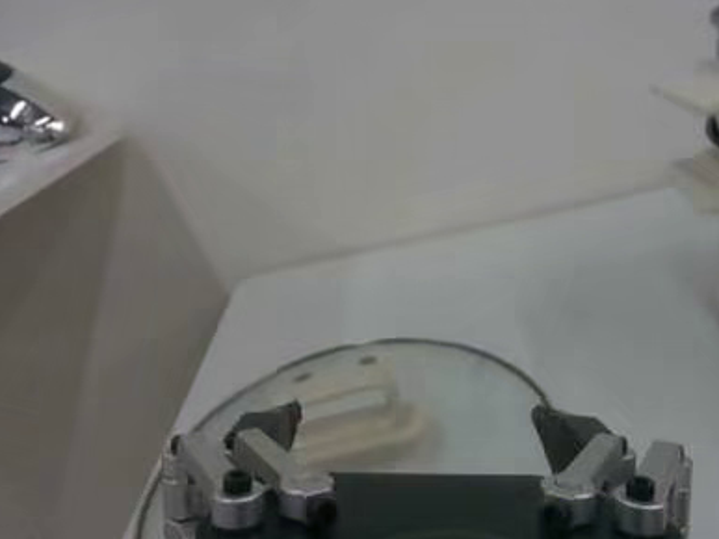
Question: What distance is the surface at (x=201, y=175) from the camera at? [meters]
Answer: 0.700 meters

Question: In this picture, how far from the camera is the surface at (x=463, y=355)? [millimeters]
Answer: 481 millimeters

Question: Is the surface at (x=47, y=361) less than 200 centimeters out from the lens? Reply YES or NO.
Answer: YES

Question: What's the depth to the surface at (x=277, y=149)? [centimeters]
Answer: 68.3 centimeters

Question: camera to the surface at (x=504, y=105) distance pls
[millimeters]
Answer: 651 millimeters

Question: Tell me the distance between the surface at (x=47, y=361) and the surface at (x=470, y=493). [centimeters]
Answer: 78.4 centimeters

